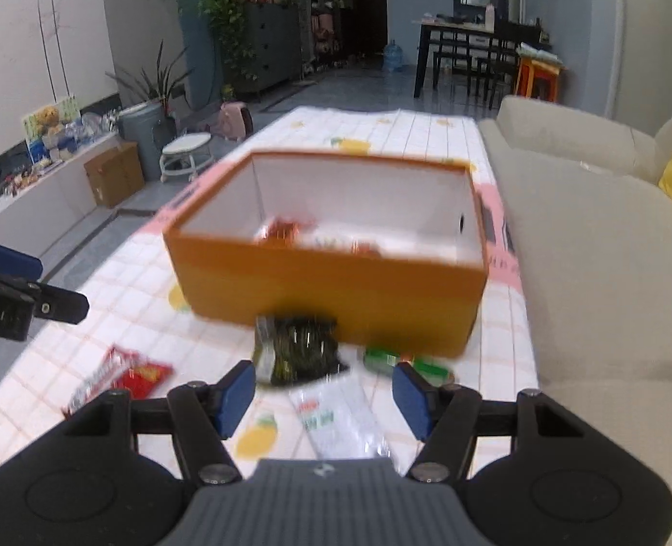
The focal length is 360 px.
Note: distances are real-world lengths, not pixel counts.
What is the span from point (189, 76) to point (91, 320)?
2657 mm

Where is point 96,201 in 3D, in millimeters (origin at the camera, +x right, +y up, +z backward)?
(-1187, 367, -1496)

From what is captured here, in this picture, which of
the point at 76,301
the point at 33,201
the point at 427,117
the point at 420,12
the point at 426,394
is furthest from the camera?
the point at 420,12

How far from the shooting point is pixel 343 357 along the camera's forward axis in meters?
0.332

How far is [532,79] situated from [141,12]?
2664mm

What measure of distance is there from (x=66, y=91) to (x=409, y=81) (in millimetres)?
3395

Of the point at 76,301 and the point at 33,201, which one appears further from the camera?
the point at 33,201

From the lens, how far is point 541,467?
0.053m

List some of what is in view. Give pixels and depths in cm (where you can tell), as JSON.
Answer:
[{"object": "beige sofa", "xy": [610, 257], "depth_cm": 43.9}, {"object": "orange box", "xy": [330, 286], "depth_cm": 29.4}, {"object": "white stool", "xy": [185, 152], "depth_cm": 151.7}, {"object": "dark green packet", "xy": [294, 349], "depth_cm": 30.6}, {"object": "clear packet", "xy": [341, 421]}, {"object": "small green packet", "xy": [430, 371]}]

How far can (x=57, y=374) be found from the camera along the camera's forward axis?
0.307m

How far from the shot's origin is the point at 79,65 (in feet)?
4.458

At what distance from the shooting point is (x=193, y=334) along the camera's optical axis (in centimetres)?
35.8

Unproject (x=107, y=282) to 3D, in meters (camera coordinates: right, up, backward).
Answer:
(-0.315, -0.011, -0.428)

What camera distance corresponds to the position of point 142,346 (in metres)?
0.344

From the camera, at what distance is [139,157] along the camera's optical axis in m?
1.570

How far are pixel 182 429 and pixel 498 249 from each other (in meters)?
0.464

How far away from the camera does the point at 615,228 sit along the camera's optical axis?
0.496m

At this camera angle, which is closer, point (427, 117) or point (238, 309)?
point (238, 309)
